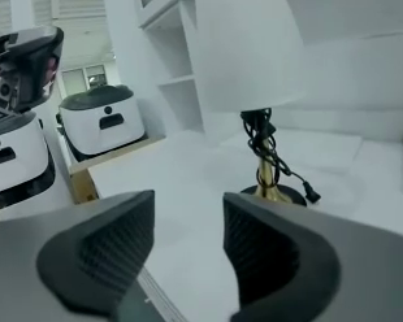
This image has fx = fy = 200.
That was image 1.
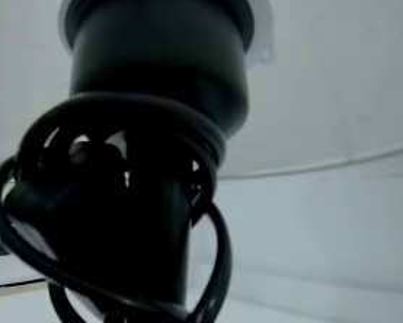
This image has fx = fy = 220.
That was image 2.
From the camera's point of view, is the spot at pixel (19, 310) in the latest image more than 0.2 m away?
yep
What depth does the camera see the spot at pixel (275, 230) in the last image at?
about 0.441 m
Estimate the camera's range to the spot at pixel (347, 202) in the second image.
about 0.370 m
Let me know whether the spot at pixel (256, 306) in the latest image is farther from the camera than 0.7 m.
nope
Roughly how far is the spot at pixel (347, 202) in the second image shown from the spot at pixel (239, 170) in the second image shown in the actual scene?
about 0.240 m
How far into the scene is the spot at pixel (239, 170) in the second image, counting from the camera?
about 0.524 m
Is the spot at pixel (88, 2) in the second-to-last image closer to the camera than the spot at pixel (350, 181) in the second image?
nope
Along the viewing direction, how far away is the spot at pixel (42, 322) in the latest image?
about 0.274 m
